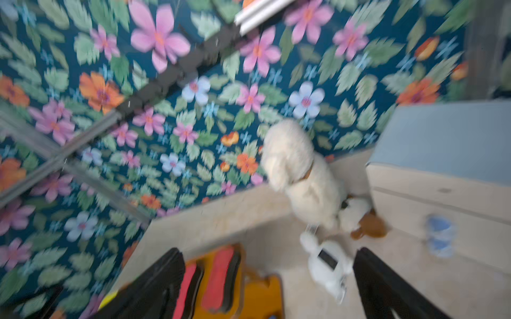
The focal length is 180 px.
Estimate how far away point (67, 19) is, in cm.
40.7
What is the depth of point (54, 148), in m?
0.638
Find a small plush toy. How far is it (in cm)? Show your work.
Location: (330, 265)
Endpoints: (312, 277), (341, 247)
Size in the image = √((341 − 312)² + (277 − 247)²) = 42 px
True size ≈ 7.2 cm
Distance from the camera = focal length × true size ÷ size in the image = 180 × 7.2 ÷ 42 = 30.9 cm
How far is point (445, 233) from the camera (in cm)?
23.1
